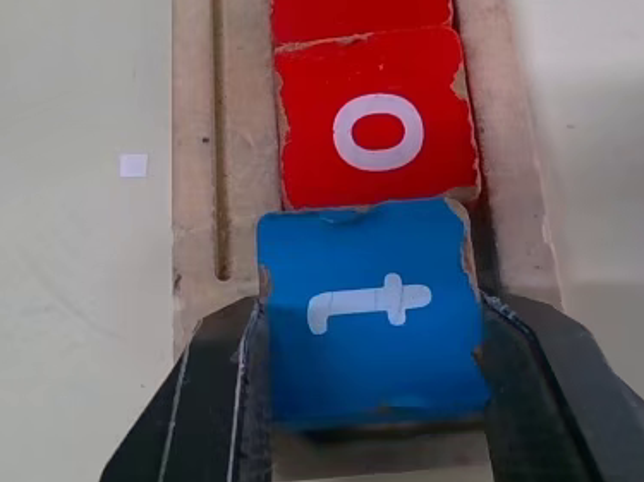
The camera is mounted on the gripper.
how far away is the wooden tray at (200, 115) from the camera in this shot 0.121 m
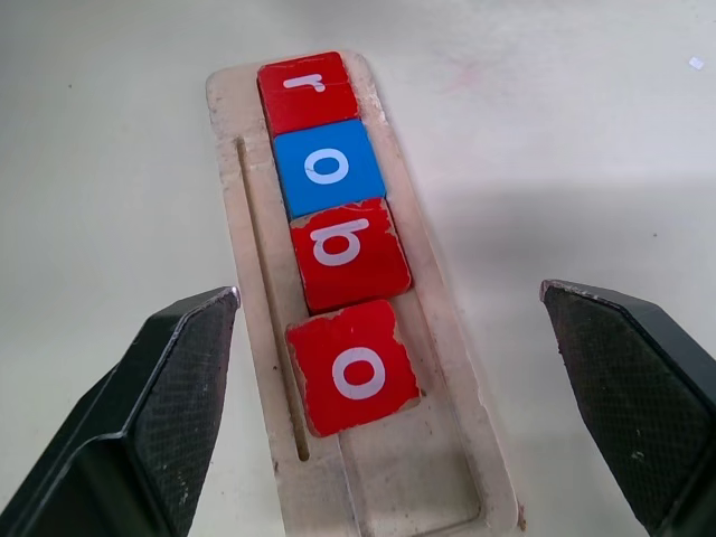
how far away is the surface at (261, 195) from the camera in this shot 0.147 m
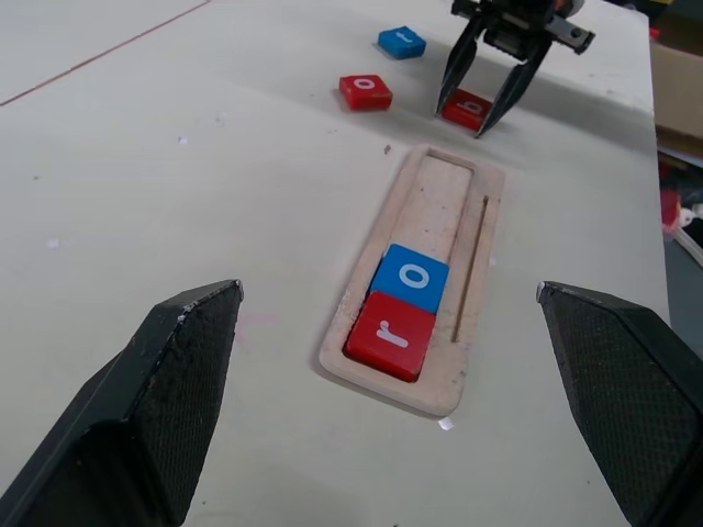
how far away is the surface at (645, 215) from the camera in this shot 0.274 m
